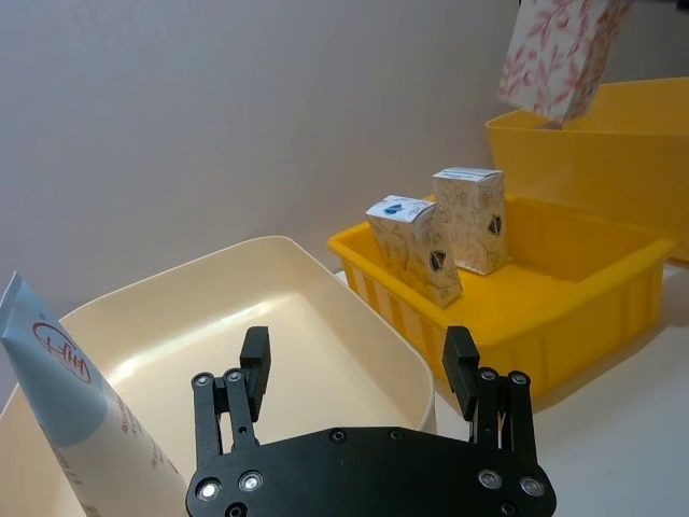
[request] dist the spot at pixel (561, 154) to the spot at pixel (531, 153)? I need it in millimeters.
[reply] 41mm.
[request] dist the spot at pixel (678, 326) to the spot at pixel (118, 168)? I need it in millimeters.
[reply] 493mm.
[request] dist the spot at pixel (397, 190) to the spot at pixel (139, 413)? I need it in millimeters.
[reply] 371mm.
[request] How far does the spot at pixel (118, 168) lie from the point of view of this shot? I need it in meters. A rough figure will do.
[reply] 0.41m.
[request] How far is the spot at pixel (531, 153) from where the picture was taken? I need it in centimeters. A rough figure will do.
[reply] 46cm.
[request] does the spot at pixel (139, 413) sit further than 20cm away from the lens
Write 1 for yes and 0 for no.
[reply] 1
